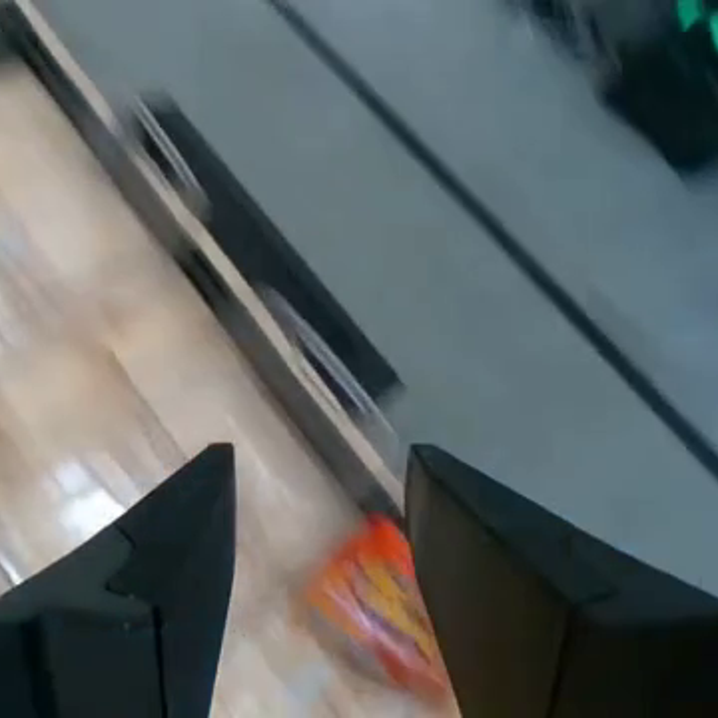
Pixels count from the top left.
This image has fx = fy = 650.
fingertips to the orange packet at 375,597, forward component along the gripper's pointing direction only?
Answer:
Approximately 10.6 in
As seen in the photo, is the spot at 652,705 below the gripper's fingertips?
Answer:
Yes
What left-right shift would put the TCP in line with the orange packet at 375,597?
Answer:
2.7 in to the right
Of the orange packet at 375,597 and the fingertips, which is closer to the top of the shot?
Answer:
The fingertips
